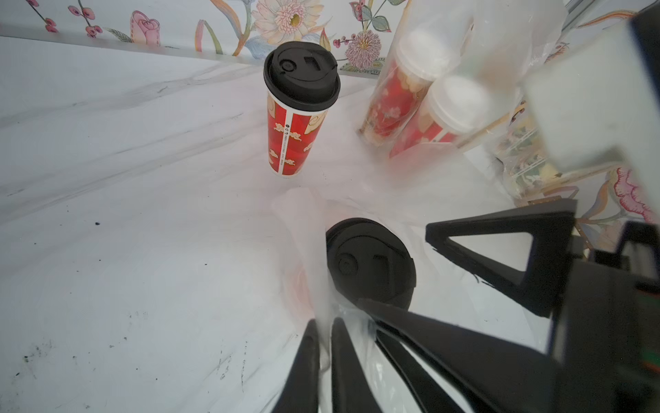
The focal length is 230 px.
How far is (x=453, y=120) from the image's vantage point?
0.304m

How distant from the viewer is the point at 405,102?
36.7cm

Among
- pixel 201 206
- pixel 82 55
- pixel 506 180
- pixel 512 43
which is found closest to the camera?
pixel 512 43

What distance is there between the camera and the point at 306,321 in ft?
1.048

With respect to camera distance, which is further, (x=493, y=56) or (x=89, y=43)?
(x=89, y=43)

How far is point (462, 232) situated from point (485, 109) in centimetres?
23.7

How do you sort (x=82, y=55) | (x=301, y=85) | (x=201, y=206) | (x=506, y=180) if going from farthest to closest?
1. (x=506, y=180)
2. (x=82, y=55)
3. (x=201, y=206)
4. (x=301, y=85)

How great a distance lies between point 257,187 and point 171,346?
220mm

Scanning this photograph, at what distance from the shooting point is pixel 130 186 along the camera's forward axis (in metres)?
0.323

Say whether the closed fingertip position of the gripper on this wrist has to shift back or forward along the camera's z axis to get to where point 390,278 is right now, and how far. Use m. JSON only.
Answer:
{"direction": "forward", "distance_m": 0.059}

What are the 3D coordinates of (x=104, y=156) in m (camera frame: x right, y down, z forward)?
(-0.316, -0.060, 0.329)

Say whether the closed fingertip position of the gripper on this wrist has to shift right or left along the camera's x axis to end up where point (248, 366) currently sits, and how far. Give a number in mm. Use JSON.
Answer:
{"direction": "left", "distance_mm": 96}

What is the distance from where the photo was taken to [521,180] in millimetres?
517

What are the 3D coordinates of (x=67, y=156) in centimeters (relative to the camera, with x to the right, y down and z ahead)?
(-35.4, -5.7, 31.6)

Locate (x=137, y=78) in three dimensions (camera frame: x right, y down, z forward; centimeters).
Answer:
(-32.1, -19.5, 39.2)

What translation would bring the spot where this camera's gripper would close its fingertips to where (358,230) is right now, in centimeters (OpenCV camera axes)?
(2.2, -3.2, 6.6)

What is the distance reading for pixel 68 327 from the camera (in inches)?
9.88

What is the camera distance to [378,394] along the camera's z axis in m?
0.304

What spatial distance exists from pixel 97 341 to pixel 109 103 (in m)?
0.320

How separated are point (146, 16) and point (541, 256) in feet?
2.036

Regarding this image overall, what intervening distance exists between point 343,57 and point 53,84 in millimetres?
527

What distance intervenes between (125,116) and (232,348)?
36.1 cm

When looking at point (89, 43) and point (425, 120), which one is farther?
point (89, 43)

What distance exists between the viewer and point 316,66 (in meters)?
0.256

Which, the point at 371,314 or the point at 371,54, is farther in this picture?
the point at 371,54

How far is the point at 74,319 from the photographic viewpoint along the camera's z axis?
254 mm

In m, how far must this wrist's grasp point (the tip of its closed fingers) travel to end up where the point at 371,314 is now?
0.022
